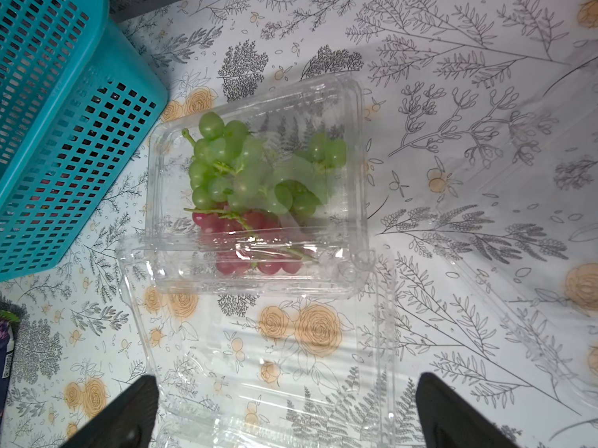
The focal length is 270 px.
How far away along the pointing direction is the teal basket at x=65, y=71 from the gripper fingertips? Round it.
0.19 metres

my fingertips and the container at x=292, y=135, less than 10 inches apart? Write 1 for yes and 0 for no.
1

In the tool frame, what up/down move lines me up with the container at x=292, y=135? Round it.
0.06 metres up

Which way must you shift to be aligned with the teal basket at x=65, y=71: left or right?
left

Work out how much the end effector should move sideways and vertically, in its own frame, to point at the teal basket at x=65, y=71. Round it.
0.18 metres to the left / 0.11 metres up

